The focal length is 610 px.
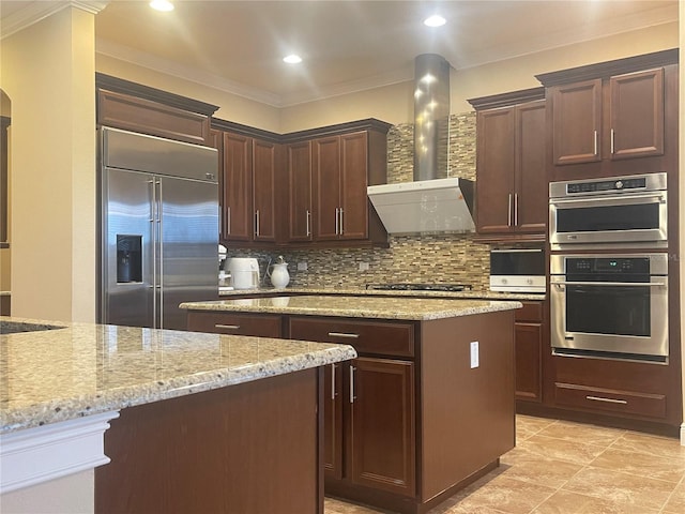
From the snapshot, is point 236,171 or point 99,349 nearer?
point 99,349

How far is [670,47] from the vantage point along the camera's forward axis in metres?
4.44

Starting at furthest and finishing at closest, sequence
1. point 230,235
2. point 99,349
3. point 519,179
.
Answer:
point 230,235 → point 519,179 → point 99,349

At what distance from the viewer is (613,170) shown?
13.5ft

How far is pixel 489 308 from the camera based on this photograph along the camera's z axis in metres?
3.01

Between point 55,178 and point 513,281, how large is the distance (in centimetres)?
336

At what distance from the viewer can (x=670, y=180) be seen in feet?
12.8

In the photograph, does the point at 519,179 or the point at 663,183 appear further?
the point at 519,179

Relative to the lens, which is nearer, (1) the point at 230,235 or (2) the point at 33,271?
(2) the point at 33,271

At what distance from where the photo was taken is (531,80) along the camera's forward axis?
16.7 ft

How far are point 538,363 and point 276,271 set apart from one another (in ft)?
9.08

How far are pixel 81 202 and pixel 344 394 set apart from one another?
2.34 m

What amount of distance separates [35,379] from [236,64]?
16.3 ft

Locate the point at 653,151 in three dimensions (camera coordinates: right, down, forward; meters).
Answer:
(2.01, -0.68, 3.95)

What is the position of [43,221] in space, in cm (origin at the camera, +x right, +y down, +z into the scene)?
(-205, -25, 418)

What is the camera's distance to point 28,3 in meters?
4.07

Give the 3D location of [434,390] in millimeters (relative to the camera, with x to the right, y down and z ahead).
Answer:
(400, 583, 2668)

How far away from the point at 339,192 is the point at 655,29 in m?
2.87

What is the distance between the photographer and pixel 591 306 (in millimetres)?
4180

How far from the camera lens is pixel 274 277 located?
20.0 feet

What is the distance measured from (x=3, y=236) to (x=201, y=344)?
4.31m

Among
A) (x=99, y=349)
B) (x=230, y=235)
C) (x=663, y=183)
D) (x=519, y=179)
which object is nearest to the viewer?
(x=99, y=349)

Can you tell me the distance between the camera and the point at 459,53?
17.2ft
